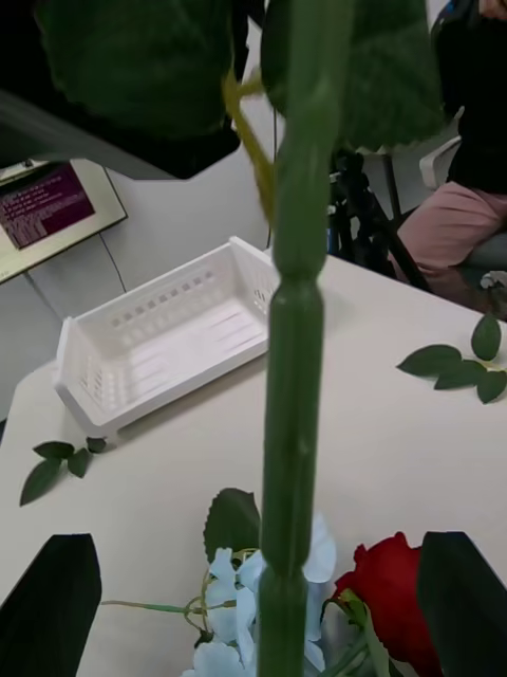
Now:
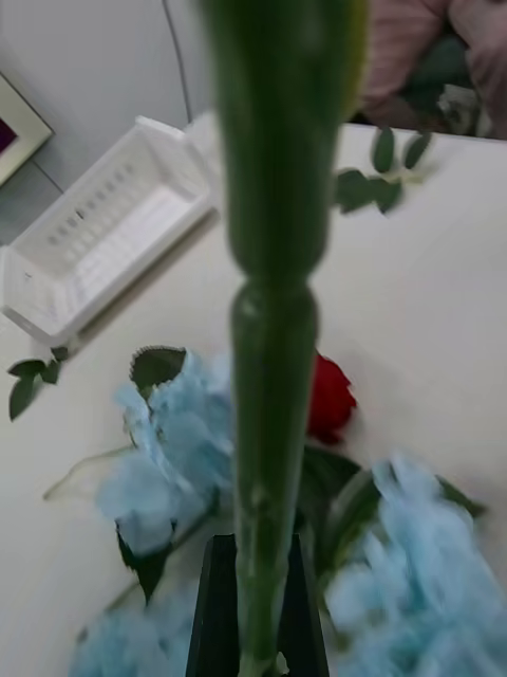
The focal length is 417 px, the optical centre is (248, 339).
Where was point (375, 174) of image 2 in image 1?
[474, 358]
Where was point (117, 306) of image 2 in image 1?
[169, 410]
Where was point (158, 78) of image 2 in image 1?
[232, 196]
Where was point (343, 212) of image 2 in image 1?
[437, 388]
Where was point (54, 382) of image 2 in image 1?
[80, 475]
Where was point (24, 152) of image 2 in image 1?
[95, 226]
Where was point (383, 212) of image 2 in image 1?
[485, 401]
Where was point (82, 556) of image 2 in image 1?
out of view
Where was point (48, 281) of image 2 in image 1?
[98, 361]
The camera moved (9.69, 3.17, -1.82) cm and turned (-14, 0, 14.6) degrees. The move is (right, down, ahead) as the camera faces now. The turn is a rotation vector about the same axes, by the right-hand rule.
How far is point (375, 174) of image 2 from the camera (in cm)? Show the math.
Same point in image 1: (474, 358)
Lens distortion: small
With the camera's turn undone = (474, 358) rotated by (14, 0, -14.6) degrees = (466, 196)
Shift in x = 466 − 375 = 91 px
Pixels from centre = 466 − 248 = 218 px
Depth = (focal length × move right − pixels from centre × move ahead) ÷ shift = (417 × 9.69 − 218 × (-1.82)) ÷ 91 = (4040.73 − (-396.76)) ÷ 91 = 4437.49 ÷ 91 = 48.8 cm
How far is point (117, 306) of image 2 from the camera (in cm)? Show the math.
Same point in image 1: (169, 410)
Lens distortion: small
With the camera's turn undone = (169, 410) rotated by (14, 0, -14.6) degrees = (178, 326)
Shift in x = 178 − 117 = 61 px
Pixels from centre = 178 − 248 = -70 px
Depth = (focal length × move right − pixels from centre × move ahead) ÷ shift = (417 × 9.69 − (-70) × (-1.82)) ÷ 61 = (4040.73 − 127.4) ÷ 61 = 3913.33 ÷ 61 = 64.2 cm
